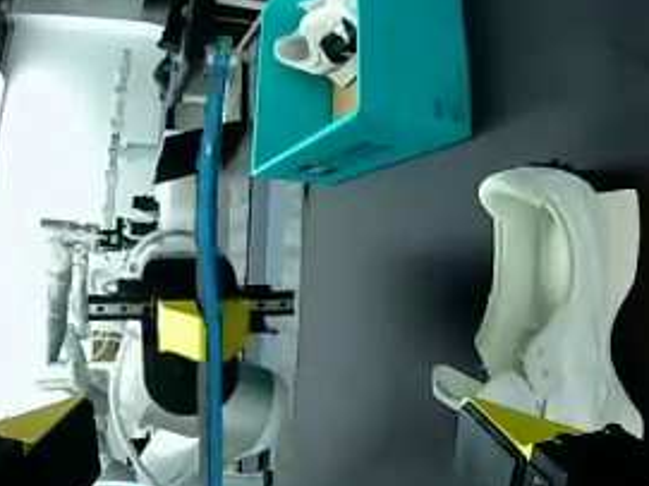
Estimate the camera's range to the insole seen at <566, 317>.
Options: 0.131 metres | 0.287 metres | 0.630 metres | 1.382 metres
=> 0.287 metres
distance camera the spot at pixel <518, 377>
Options: 0.275 metres | 0.111 metres | 0.175 metres
=> 0.275 metres
Is the spot at pixel <472, 322> set back farther from the camera than the spot at pixel <331, 310>?
Options: No | Yes
=> No
Find the distance between the spot at pixel <144, 140> and the camera.
Options: 4.381 metres | 2.212 metres
=> 4.381 metres
camera distance: the spot at pixel <245, 101> less than the spot at pixel <341, 446>?
Options: Yes | No
=> No
Work out how far the spot at pixel <518, 377> is from the spot at pixel <144, 140>.
Options: 2.611 metres | 14.162 metres | 4.588 metres | 8.061 metres
=> 4.588 metres
